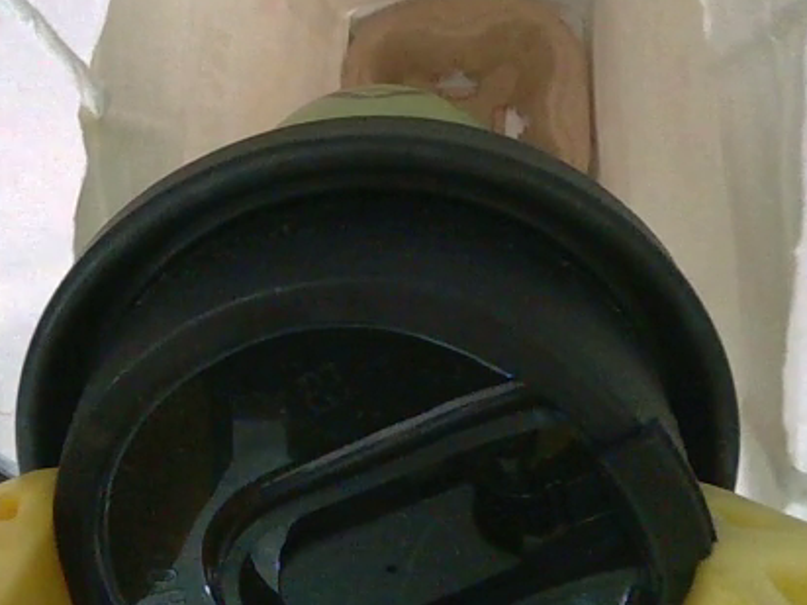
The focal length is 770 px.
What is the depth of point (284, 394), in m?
0.075
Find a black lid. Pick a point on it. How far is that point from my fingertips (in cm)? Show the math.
Where the fingertips would meet: at (373, 523), depth: about 9.4 cm
Black lid: at (386, 384), depth: about 7.4 cm
Forward = object depth - fingertip depth = 7.4 - 9.4 = -2.0 cm
Right of the fingertips: about 0.1 cm
Down from the fingertips: about -2.1 cm
Straight-line distance = sqrt(forward^2 + right^2 + down^2) = sqrt((-2.0)^2 + 0.1^2 + (-2.1)^2) = 2.9 cm
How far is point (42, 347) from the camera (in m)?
0.089
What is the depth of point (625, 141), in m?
0.271
